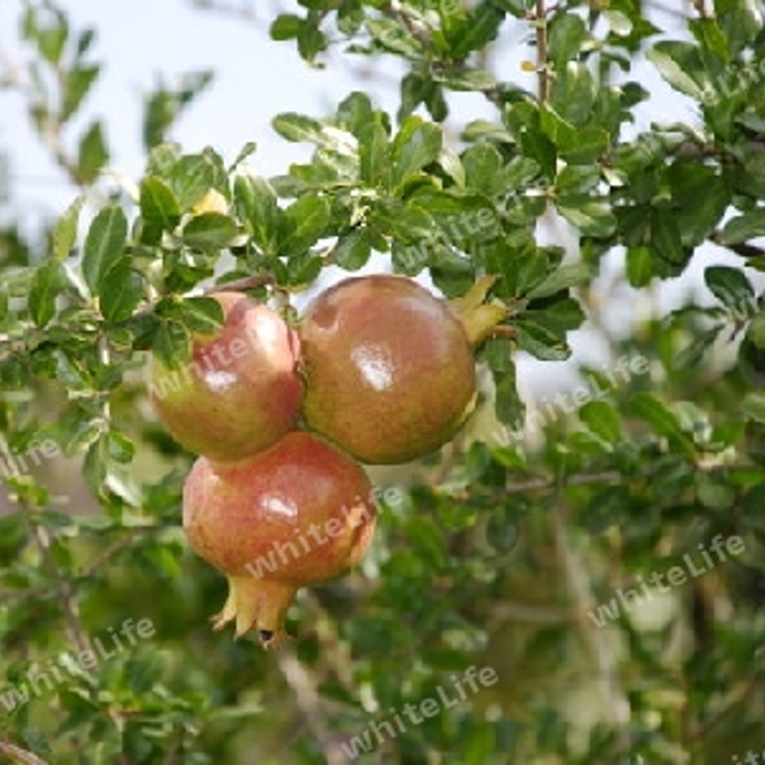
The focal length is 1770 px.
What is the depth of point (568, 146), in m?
0.778
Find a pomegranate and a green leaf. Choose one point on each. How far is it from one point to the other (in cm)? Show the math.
Pomegranate: at (278, 527), depth: about 71.0 cm
Green leaf: at (102, 245), depth: about 72.7 cm
Offset across the image: about 13.5 cm
Depth offset = 72.7 - 71.0 = 1.7 cm
Distance = sqrt(offset across the image^2 + depth offset^2) = sqrt(13.5^2 + 1.7^2) = 13.6 cm
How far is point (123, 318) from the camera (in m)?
0.722
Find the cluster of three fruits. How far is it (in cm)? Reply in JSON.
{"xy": [311, 473], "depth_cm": 71.9}
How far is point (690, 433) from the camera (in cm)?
94.2
